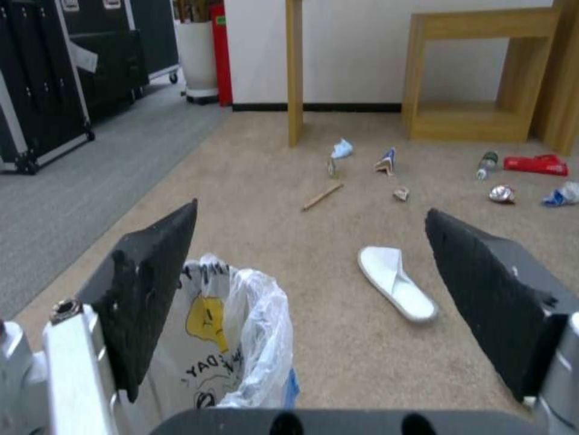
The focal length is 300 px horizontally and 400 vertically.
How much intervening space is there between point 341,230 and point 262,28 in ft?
4.837

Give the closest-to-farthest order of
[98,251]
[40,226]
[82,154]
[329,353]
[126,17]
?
1. [329,353]
2. [98,251]
3. [40,226]
4. [82,154]
5. [126,17]

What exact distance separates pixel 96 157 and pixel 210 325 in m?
1.588

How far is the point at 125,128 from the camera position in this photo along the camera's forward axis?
81.28 inches

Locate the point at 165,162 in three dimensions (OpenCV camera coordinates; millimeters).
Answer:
(-661, -225, 1555)

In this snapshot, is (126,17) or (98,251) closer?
(98,251)

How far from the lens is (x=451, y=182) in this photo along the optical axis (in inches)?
48.37

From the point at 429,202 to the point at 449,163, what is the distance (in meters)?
0.363

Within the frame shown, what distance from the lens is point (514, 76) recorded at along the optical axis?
64.15 inches

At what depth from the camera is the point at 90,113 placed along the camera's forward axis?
2163 millimetres

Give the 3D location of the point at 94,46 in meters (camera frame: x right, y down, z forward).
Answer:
(-1.340, -0.891, 1.988)

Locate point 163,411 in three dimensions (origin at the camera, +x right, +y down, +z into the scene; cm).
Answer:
(-20.5, 23.3, 47.1)

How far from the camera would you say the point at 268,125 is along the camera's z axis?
1928mm

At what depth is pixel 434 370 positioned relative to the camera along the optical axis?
2.018 feet

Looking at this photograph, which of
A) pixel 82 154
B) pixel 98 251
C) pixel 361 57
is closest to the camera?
pixel 98 251

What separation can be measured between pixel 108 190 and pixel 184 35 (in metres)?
1.360

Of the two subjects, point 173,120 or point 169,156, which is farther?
point 173,120

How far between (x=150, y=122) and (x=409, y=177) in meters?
1.818

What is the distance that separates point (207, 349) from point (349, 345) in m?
0.333

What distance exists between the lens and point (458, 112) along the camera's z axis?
5.462ft

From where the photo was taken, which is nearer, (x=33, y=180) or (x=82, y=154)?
(x=33, y=180)

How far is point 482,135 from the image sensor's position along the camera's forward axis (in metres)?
1.549

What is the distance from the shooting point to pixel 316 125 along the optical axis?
1.903 m
